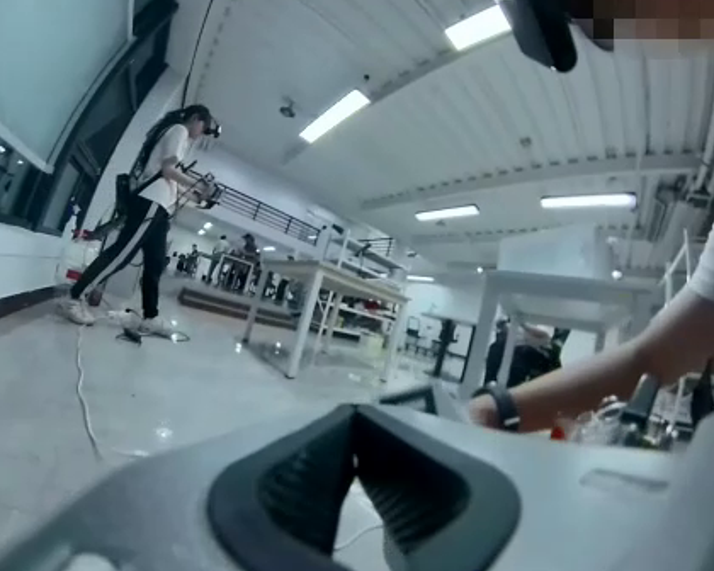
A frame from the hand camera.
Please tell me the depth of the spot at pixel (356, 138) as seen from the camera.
~122.4 in
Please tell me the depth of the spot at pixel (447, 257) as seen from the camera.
~191.3 in
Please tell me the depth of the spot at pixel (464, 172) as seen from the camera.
~126.9 in
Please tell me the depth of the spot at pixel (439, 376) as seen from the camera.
~112.0 in
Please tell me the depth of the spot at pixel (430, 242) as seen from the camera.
~192.0 in
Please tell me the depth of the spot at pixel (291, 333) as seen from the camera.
~126.9 in
